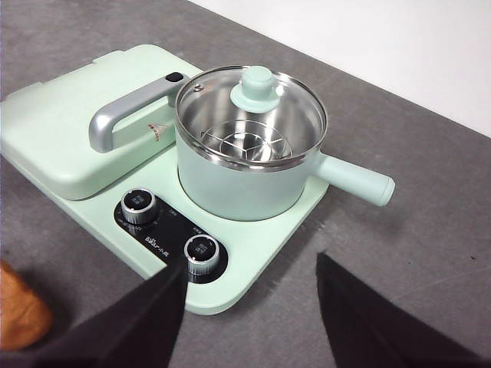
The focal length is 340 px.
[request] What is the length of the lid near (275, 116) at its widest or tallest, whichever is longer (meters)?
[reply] 0.150 meters
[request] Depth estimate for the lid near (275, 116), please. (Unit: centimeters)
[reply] 40.2 centimeters
